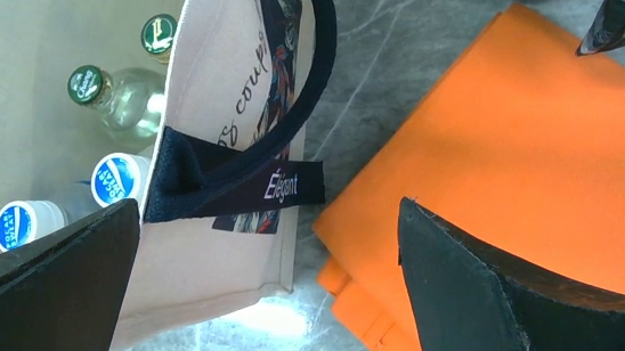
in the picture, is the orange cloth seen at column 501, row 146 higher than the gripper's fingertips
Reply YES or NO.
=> YES
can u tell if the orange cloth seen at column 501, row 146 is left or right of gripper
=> Right
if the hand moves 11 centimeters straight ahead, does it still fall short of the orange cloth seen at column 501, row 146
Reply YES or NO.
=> YES
